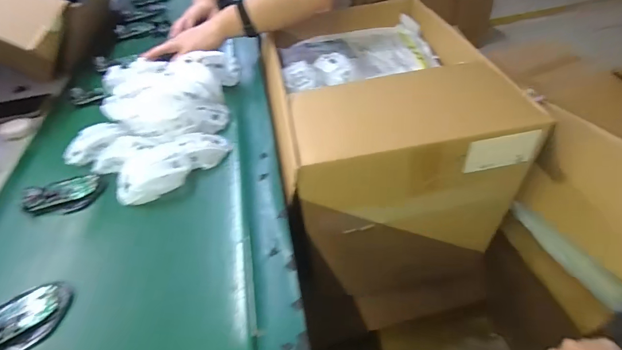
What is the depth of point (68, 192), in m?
0.489
